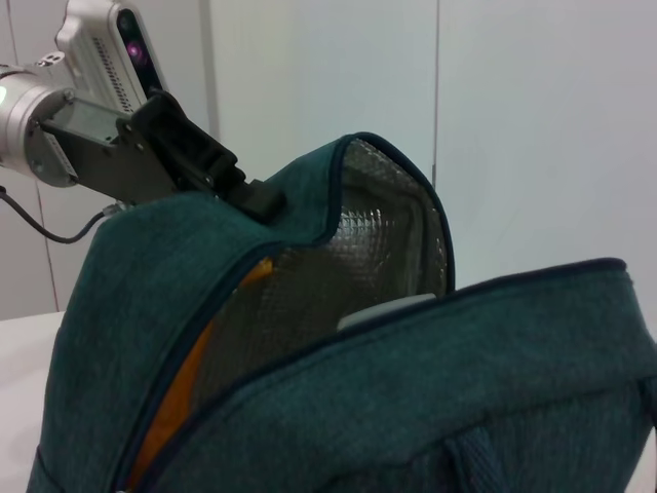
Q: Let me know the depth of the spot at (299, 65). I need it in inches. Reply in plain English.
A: It's roughly 32.6 inches from the lens.
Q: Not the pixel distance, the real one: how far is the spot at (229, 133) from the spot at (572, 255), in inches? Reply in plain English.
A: About 31.5 inches, straight-line.
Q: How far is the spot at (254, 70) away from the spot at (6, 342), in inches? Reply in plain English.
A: The distance is about 22.1 inches.
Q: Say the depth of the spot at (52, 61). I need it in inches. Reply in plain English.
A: 17.2 inches, roughly.
